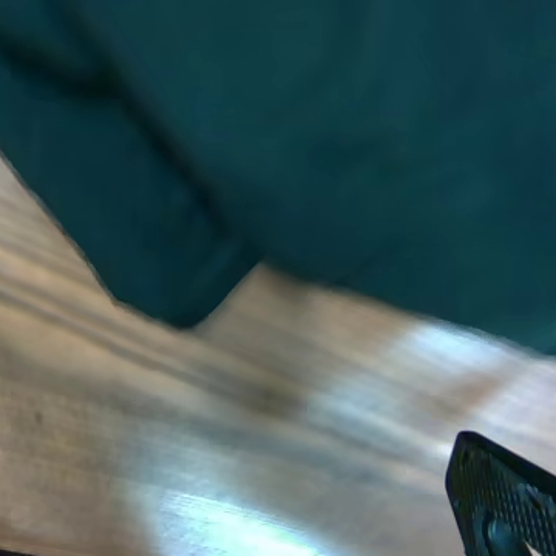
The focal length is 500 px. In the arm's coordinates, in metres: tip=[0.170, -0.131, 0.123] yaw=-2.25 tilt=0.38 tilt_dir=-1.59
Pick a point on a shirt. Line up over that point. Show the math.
Shirt: pixel (334, 155)
Spot straight below the gripper: (113, 287)
Gap right in the picture ≈ 0.106 m
Gap up in the picture ≈ 0.058 m
Picture right, in the arm's axes = (cos(yaw), sin(yaw)) = (cos(-2.25), sin(-2.25)) = (-0.628, -0.778)
Picture up, in the arm's axes = (-sin(yaw), cos(yaw)) = (0.778, -0.628)
Move = gap right × picture right + gap up × picture up = 0.106 × (-0.628, -0.778) + 0.058 × (0.778, -0.628) = (-0.021, -0.119) m
New position = tip + move = (0.170, -0.131) + (-0.021, -0.119) = (0.149, -0.250) m
Distance to move = √((-0.021)² + (-0.119)²) = 0.121 m
Already lined up (within 0.02 m)? 0.121 ≥ 0.02, so no
